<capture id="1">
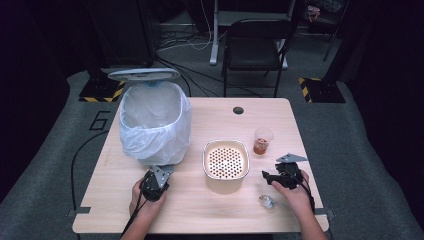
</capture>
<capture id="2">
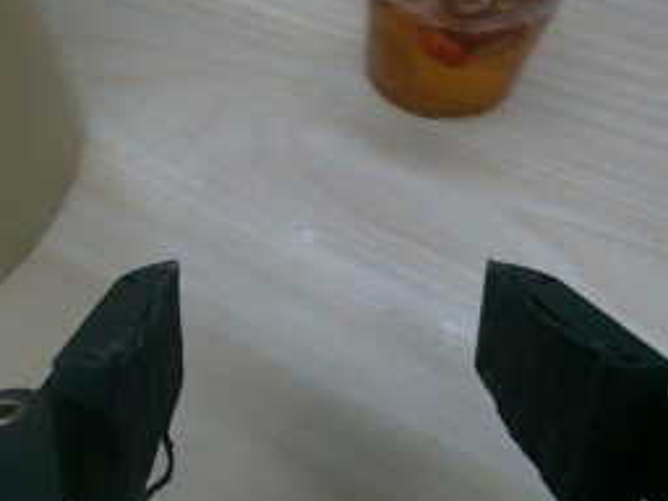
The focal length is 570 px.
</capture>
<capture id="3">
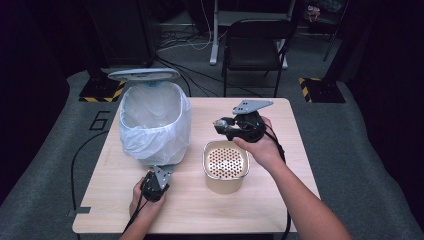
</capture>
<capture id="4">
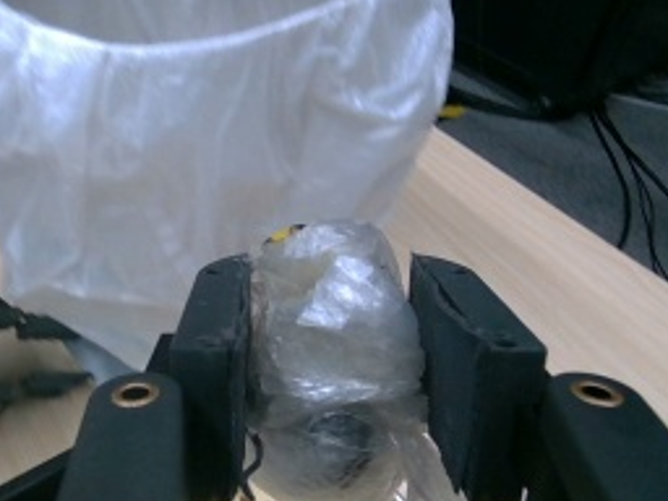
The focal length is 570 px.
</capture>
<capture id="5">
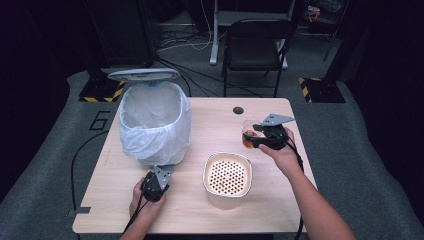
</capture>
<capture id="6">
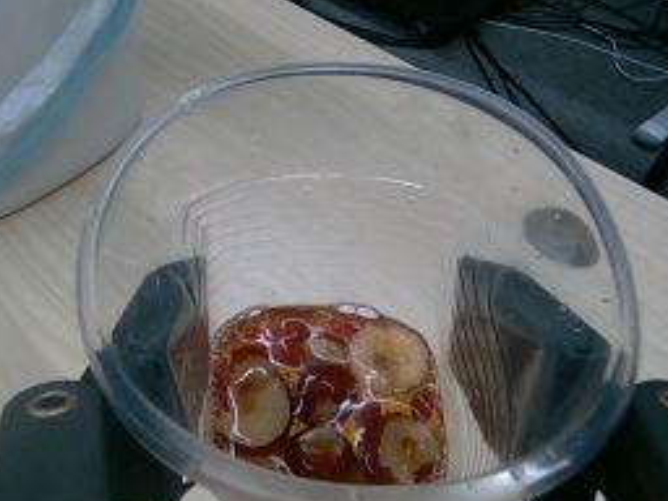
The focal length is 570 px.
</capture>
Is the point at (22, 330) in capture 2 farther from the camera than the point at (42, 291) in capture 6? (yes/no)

no

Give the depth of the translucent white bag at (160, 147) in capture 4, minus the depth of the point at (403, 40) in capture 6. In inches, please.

-61 inches

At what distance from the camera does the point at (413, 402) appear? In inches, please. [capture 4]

4 inches

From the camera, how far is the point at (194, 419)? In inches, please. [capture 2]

5 inches

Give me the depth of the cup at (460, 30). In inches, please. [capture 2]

6 inches

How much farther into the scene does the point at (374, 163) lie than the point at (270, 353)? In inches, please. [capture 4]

6 inches

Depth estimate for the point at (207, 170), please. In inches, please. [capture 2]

7 inches

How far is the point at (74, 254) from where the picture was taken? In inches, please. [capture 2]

6 inches

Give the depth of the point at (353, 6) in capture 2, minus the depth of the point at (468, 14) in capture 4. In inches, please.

-62 inches

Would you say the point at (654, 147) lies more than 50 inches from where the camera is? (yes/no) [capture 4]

yes

